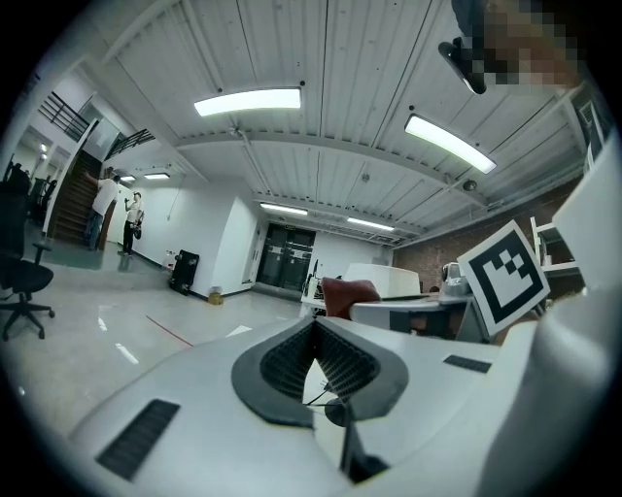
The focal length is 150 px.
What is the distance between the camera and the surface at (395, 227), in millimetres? Close to 3336 mm.
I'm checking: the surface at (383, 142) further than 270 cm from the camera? no
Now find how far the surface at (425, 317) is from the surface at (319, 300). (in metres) About 1.763 m apart.
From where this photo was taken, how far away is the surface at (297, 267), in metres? The surface at (297, 267) sits about 4.225 m away.
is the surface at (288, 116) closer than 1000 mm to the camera no
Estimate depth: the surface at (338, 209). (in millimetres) Around 3592 mm.
